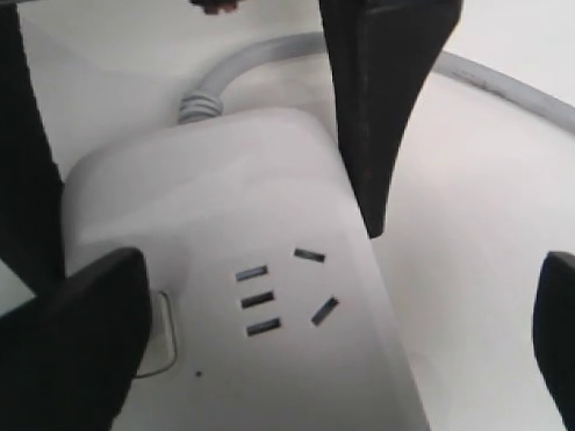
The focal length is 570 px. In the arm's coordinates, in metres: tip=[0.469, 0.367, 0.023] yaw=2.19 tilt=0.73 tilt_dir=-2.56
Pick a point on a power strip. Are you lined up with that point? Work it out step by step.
Power strip: at (290, 373)
Where the gripper would land, going straight down: (338, 327)
Offset right in the image ≈ -0.011 m
Offset up in the image ≈ -0.010 m
Image right, in the arm's axes = (cos(yaw), sin(yaw)) = (cos(2.19), sin(2.19)) = (-0.580, 0.814)
Image up, in the arm's axes = (-sin(yaw), cos(yaw)) = (-0.814, -0.580)
Move = offset right × image right + offset up × image up = -0.011 × (-0.580, 0.814) + (-0.010) × (-0.814, -0.580) = (0.015, -0.003) m
New position = tip + move = (0.469, 0.367) + (0.015, -0.003) = (0.484, 0.364) m
Length of the move = √(0.015² + (-0.003)²) = 0.015 m
Lined up (within 0.02 m)? 0.015 < 0.02, so yes
